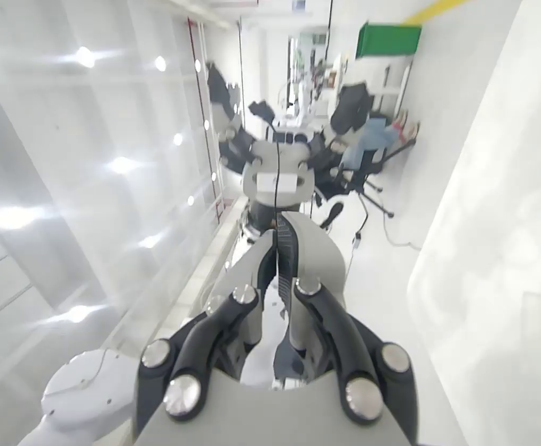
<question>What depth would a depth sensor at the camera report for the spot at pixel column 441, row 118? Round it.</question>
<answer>That's 5 feet.</answer>
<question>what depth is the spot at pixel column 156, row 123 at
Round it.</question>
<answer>Maybe 16 feet.</answer>
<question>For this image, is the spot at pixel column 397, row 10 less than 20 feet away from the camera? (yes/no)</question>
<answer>Yes</answer>
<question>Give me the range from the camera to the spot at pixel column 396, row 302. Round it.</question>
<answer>Looks like 7 feet.</answer>
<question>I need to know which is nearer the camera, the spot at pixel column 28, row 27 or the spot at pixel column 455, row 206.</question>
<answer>It looks like the spot at pixel column 455, row 206 is nearer.</answer>
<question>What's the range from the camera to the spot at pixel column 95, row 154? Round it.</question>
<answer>12 feet, roughly.</answer>
